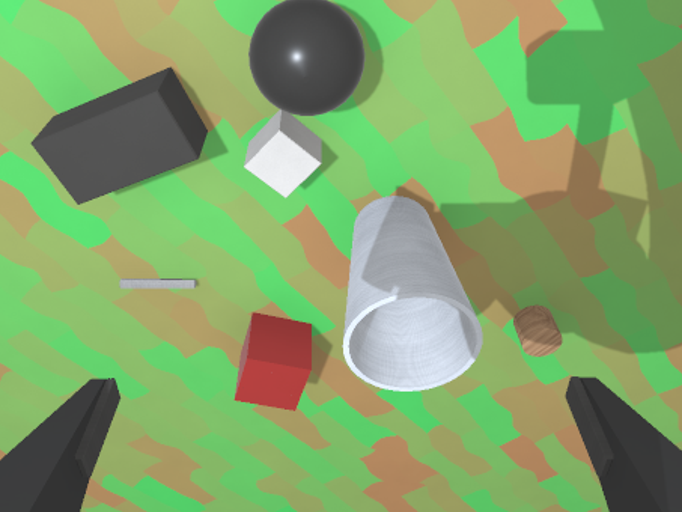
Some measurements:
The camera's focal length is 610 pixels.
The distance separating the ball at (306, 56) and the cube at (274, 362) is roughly 21 centimetres.
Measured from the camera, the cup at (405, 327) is 36 centimetres away.
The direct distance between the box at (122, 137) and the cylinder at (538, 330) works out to 29 centimetres.
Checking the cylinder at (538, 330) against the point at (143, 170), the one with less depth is the point at (143, 170).
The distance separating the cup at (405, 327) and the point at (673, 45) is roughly 21 centimetres.
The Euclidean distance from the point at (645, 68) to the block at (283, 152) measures 20 centimetres.
